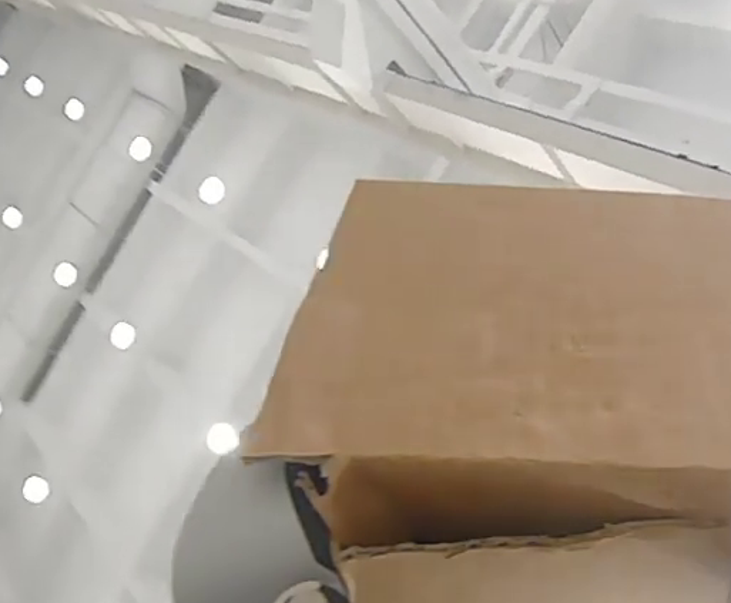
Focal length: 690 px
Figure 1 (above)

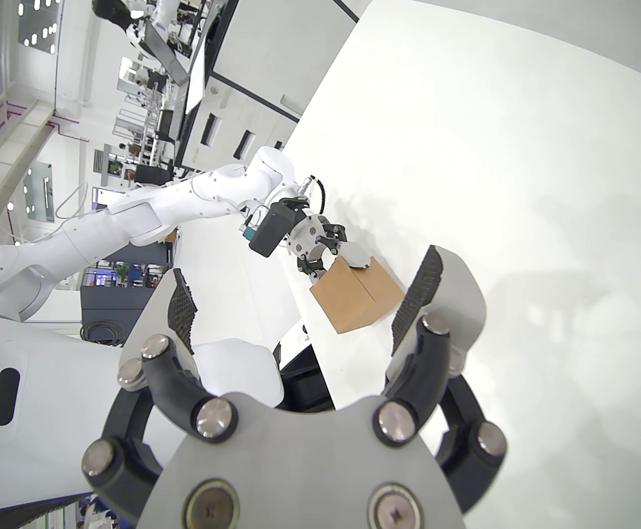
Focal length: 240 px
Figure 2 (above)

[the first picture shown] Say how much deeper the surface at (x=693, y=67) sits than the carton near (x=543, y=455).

Depth difference is 5.58 metres.

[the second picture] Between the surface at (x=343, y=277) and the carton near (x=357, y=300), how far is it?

My estimate is 0.04 metres.

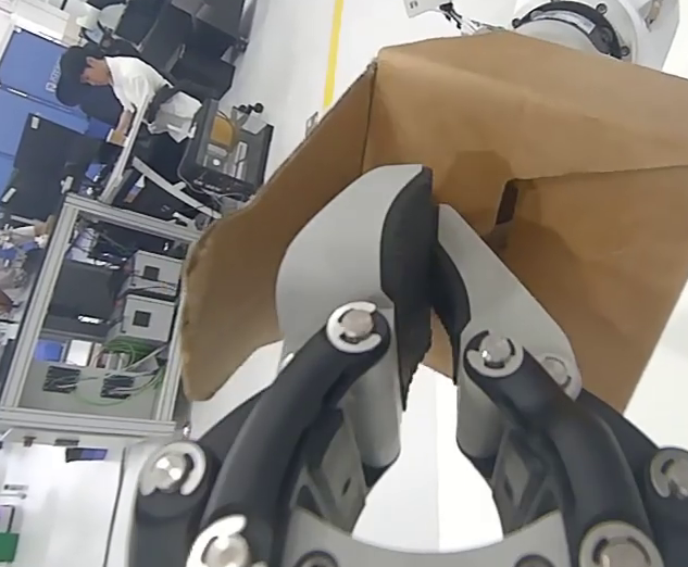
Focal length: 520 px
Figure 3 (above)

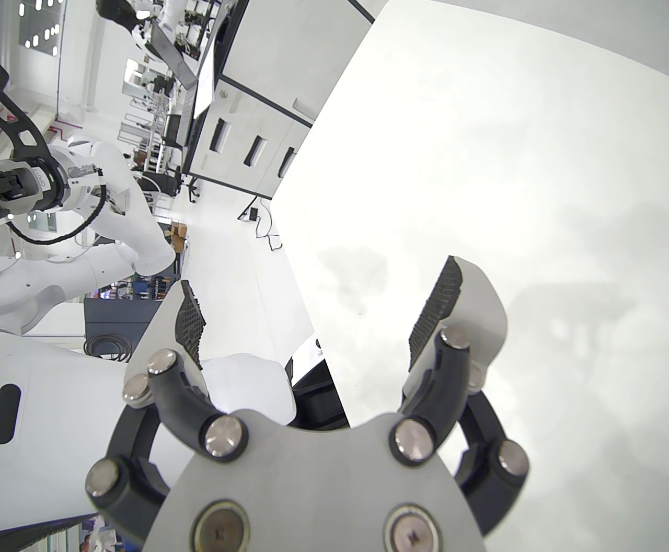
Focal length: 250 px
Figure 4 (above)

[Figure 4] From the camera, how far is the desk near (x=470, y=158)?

Roughly 0.34 metres.

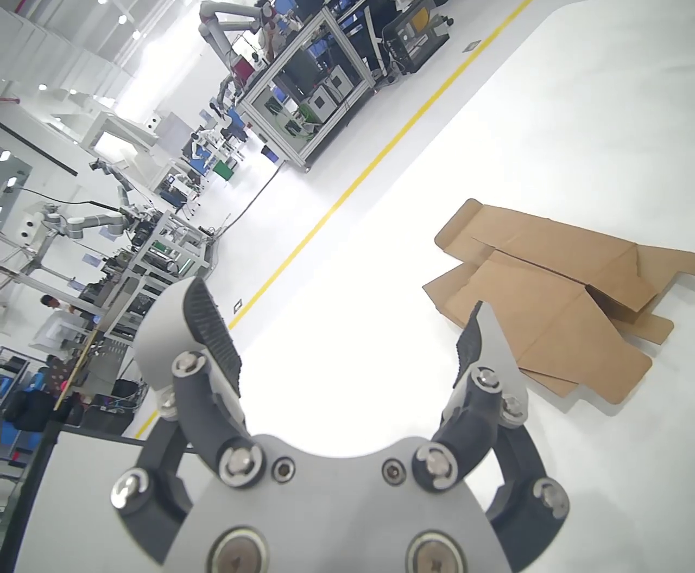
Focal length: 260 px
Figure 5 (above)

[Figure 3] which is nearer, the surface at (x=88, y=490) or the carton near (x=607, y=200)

the carton near (x=607, y=200)

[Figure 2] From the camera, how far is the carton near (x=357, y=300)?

That's 0.32 metres.

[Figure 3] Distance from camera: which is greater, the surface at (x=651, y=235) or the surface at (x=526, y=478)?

The surface at (x=651, y=235) is the more distant one.

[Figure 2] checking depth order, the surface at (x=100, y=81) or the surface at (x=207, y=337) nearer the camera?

The surface at (x=207, y=337), I think.

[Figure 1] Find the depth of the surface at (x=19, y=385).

It's 7.07 metres away.

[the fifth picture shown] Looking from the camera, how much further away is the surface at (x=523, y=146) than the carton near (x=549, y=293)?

0.13 metres.

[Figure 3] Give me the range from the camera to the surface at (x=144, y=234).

Maybe 3.39 metres.

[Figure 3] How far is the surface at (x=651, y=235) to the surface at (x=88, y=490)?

I get 5.02 metres.

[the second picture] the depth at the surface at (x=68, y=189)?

The depth is 4.87 metres.

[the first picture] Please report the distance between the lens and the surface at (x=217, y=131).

Around 7.25 metres.

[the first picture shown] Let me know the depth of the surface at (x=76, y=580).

It's roughly 5.72 metres from the lens.

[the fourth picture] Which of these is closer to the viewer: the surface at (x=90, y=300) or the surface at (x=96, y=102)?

Looks like the surface at (x=90, y=300).

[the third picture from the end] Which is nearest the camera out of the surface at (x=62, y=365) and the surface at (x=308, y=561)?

Closer: the surface at (x=308, y=561)

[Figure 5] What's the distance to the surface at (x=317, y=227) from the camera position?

The depth is 2.09 metres.

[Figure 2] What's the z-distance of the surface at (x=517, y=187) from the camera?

Roughly 0.27 metres from the viewpoint.

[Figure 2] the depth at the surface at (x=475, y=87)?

The depth is 0.32 metres.

